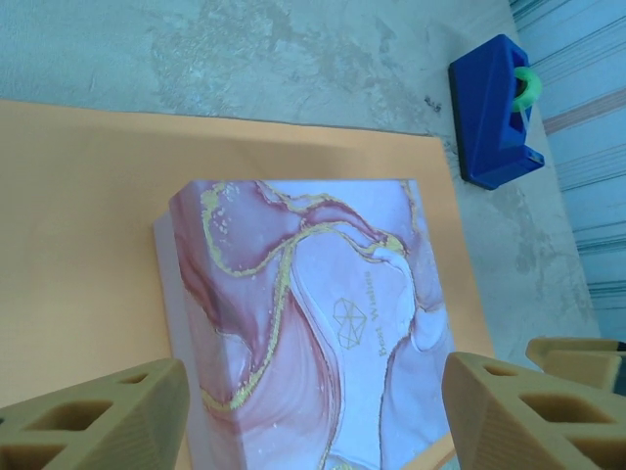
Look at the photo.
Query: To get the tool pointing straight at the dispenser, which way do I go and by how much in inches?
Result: right 7.6 in, up 0.3 in
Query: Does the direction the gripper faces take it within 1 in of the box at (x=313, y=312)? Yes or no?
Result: no
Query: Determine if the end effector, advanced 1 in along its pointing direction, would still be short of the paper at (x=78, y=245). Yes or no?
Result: yes
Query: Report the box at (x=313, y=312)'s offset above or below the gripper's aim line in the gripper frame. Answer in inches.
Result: down 1.5 in
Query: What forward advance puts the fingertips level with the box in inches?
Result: 2.8 in
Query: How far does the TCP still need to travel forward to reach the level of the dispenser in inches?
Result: 13.7 in
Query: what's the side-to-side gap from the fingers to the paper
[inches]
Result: left 4.5 in
